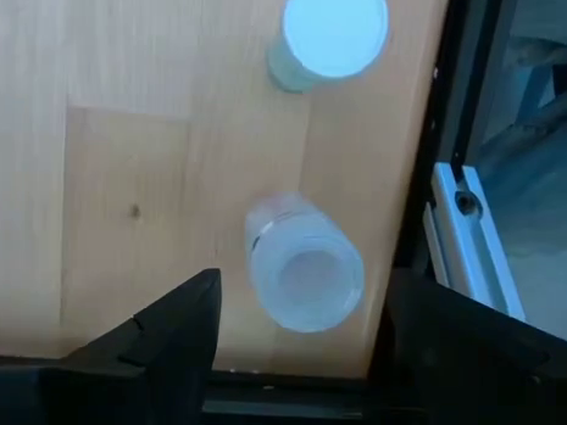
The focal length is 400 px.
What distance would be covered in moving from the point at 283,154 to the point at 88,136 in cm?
7.7

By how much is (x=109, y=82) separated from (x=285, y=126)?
2.76 inches

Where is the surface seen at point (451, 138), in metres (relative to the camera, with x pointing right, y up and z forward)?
(0.070, 0.031, 0.169)

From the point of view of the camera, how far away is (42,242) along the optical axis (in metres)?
0.16

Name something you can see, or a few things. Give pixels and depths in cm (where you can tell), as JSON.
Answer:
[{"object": "white-capped pale green bottle", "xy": [327, 40], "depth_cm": 9.6}, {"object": "clear translucent bottle", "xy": [303, 267]}, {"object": "black metal table rail", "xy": [452, 155], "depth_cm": 17.2}]

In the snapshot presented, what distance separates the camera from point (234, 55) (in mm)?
153

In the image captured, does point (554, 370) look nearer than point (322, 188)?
Yes

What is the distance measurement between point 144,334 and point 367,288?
0.13 metres

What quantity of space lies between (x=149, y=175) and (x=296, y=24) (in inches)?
3.52

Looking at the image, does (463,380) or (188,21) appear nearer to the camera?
(463,380)

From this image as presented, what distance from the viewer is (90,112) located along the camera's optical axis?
149 mm

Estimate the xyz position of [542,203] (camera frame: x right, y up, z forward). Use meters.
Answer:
(0.286, 0.009, 0.446)

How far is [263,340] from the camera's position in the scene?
0.18 m

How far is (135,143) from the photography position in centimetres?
15.3

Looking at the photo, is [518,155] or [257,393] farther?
[518,155]

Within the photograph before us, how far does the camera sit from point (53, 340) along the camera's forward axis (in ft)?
0.54

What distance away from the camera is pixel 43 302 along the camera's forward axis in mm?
160

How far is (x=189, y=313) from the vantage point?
0.252 ft
